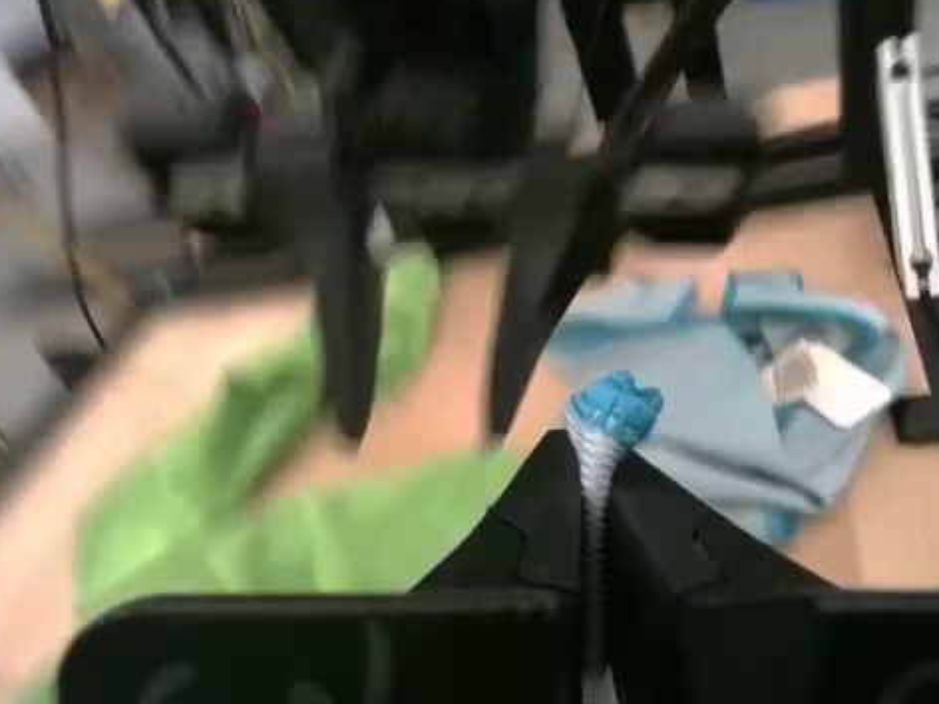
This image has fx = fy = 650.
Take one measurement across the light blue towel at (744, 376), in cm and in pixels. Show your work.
Real span ≈ 17.5 cm
Edges: (613, 288), (861, 454)
Span in pixels = √((861 - 613)² + (454 - 288)²) = 298 px
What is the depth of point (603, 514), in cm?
8.4
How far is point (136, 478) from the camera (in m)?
0.484
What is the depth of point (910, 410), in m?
0.317
